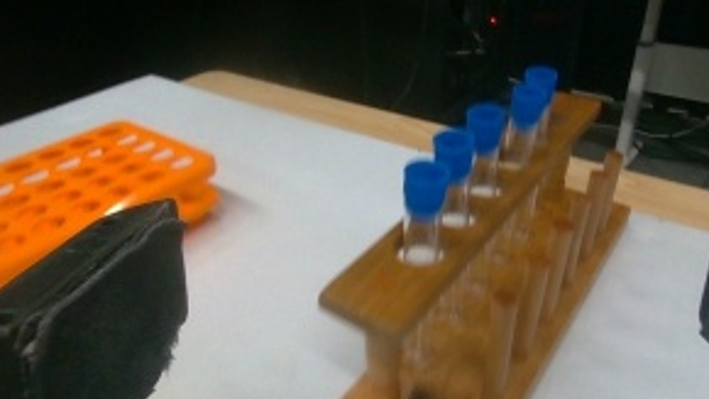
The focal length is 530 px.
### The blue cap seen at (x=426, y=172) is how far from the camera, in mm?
196 millimeters.

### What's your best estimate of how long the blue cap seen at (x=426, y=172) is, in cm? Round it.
2 centimeters.

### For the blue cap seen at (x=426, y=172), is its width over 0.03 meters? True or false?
False.

